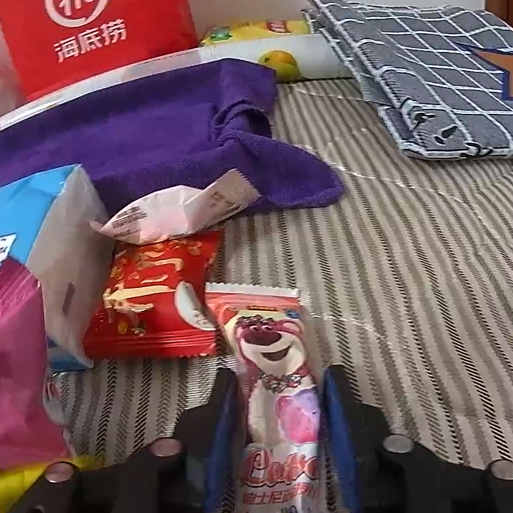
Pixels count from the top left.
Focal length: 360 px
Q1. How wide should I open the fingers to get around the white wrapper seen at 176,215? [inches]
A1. 0.9 inches

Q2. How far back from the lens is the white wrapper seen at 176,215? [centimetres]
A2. 14.6 centimetres

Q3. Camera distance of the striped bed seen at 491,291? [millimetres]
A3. 145 millimetres

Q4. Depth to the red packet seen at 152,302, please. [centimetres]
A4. 12.7 centimetres

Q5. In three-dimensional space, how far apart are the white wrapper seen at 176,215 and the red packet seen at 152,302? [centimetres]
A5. 4.1 centimetres

